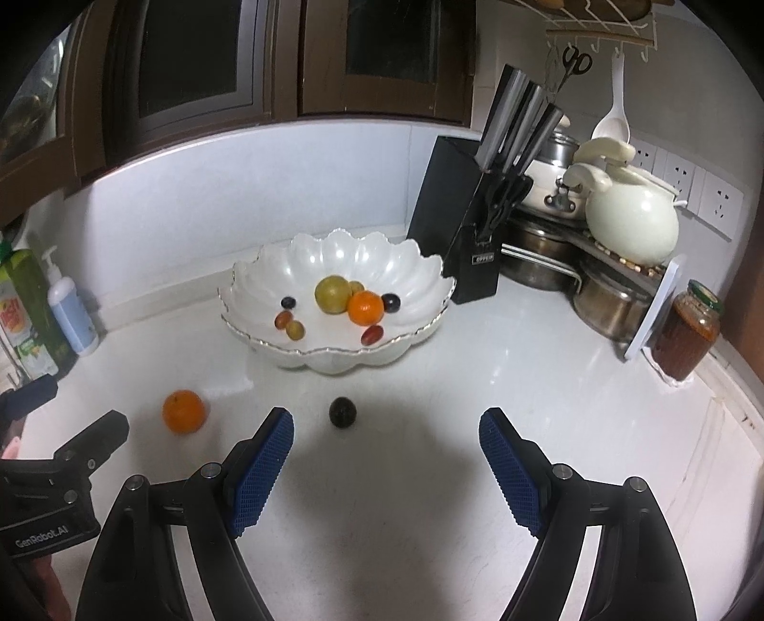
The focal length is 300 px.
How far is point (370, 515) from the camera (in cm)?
19.6
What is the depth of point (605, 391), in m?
0.29
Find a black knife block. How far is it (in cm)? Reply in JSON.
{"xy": [459, 225], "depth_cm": 36.3}
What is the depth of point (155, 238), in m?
0.33
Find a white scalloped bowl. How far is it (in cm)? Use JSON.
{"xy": [420, 282], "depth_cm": 39.7}
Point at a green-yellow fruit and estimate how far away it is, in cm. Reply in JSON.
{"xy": [333, 294], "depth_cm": 35.8}
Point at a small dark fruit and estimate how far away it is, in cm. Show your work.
Location: (343, 411)
Edge pixels: (342, 396), (342, 429)
Size in pixels = 429 - 396 = 33 px
Actual size ≈ 3.0 cm
Depth = focal length * actual size / size in pixels = 300 * 3.0 / 33 = 27.3 cm
